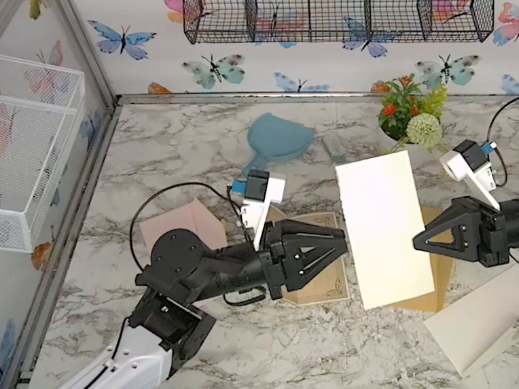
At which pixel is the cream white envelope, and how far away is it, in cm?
(464, 330), 88.2 cm
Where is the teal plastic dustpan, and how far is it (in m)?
(272, 136), 1.166 m
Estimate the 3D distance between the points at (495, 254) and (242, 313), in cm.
48.6
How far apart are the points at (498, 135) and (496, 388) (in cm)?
55.3
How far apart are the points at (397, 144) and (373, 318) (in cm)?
32.0
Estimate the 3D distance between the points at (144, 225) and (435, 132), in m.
0.597
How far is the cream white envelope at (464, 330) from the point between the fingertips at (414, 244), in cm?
33.2
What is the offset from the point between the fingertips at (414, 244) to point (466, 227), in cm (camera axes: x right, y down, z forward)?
6.4, -2.3, -0.7
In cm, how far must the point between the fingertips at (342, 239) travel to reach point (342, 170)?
8.7
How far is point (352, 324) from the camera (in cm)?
89.3
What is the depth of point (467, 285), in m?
0.935
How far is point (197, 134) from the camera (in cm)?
117.6
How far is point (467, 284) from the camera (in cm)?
93.5
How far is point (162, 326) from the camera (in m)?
0.587
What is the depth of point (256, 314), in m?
0.904
